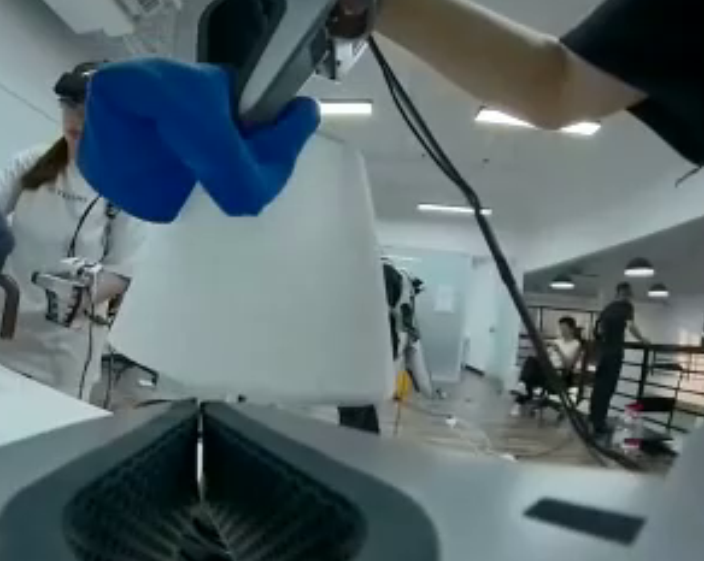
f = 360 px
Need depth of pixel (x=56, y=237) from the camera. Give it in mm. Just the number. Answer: 682
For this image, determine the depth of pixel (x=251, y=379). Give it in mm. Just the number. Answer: 181
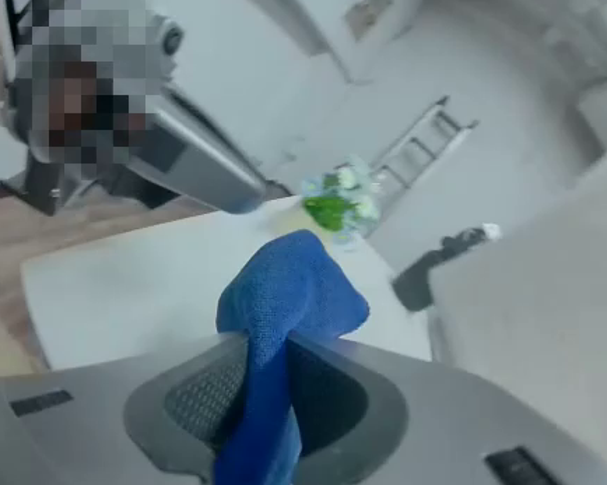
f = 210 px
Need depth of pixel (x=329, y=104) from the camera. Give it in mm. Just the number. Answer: 2109
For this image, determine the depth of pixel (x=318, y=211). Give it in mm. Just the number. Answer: 384
